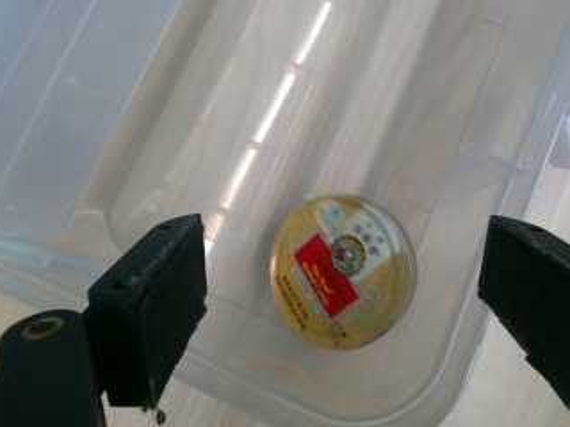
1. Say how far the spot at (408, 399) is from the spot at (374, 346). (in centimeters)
3.3 centimeters
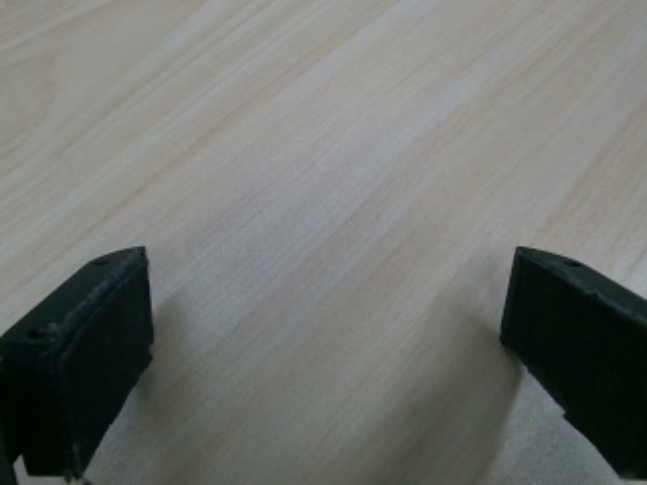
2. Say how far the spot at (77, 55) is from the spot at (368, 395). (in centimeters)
13.8 centimeters
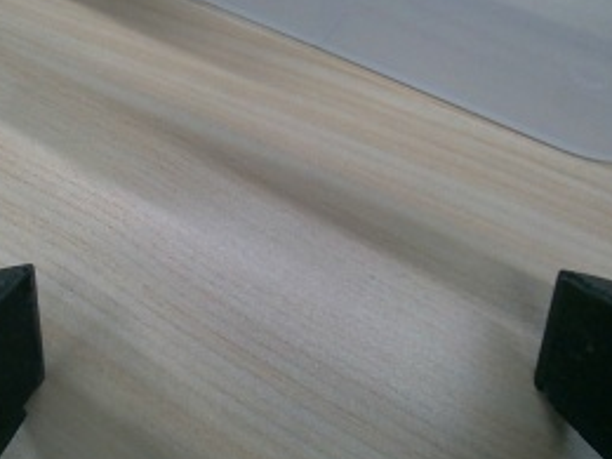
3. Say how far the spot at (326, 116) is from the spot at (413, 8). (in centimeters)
4.8 centimeters
